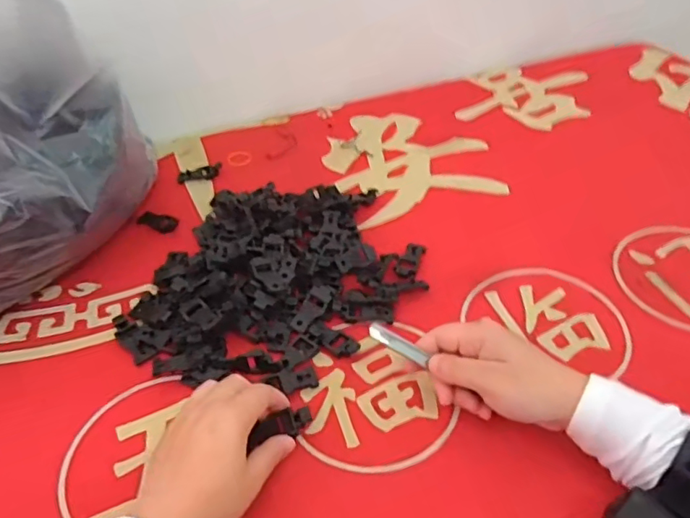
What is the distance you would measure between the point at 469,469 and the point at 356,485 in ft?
0.264

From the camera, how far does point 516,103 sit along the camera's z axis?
79.8cm

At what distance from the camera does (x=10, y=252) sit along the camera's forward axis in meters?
0.465

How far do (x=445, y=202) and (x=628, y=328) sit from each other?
23.2 centimetres

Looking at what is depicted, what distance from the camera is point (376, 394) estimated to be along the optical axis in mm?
445

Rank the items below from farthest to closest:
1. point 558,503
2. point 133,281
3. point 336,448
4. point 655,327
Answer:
point 133,281, point 655,327, point 336,448, point 558,503

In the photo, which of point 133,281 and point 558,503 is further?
point 133,281

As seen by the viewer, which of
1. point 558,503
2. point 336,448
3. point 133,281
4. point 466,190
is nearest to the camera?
point 558,503

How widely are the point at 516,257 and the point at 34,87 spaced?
0.458m

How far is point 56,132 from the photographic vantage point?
1.622 ft

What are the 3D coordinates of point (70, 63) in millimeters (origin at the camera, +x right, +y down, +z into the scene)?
(-231, -165, 464)

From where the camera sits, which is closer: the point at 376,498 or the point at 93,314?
the point at 376,498

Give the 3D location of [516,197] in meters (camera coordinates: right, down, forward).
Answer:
(0.196, -0.071, 0.630)

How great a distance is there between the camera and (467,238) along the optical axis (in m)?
0.580

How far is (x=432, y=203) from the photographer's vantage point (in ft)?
2.048

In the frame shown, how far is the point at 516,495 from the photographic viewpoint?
0.367 metres

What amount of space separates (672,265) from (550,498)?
298 mm

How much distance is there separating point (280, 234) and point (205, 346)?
153 millimetres

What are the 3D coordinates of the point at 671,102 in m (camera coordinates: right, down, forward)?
(0.466, -0.223, 0.787)

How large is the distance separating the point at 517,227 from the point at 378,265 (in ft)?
0.535

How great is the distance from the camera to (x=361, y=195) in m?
0.625

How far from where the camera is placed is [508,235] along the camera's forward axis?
579 millimetres

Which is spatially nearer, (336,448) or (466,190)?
(336,448)
